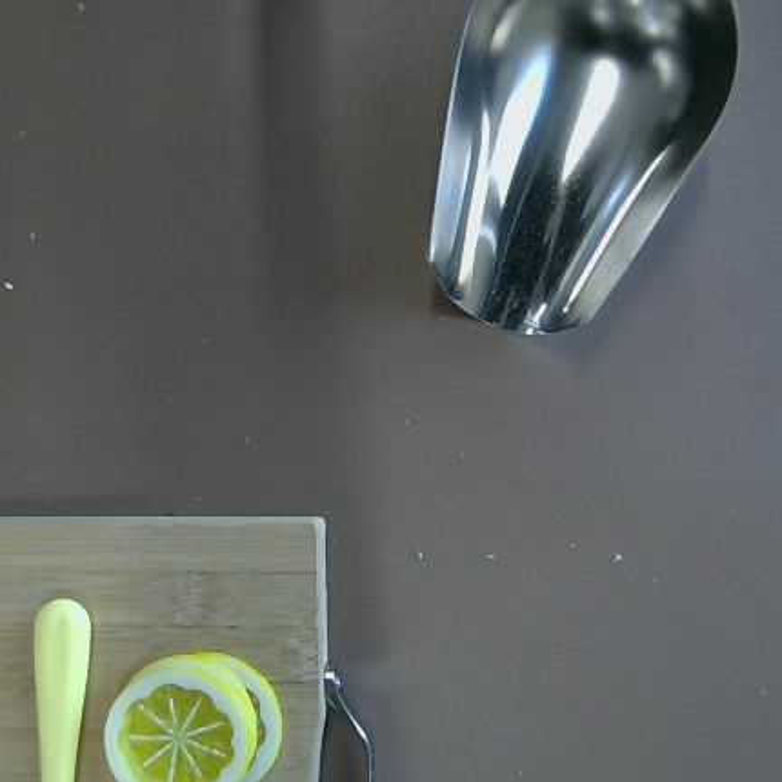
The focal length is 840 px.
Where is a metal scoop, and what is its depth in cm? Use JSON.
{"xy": [584, 100], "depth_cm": 31.6}
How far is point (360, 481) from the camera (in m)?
0.350
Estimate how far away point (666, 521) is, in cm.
34.4
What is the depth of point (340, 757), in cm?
35.3
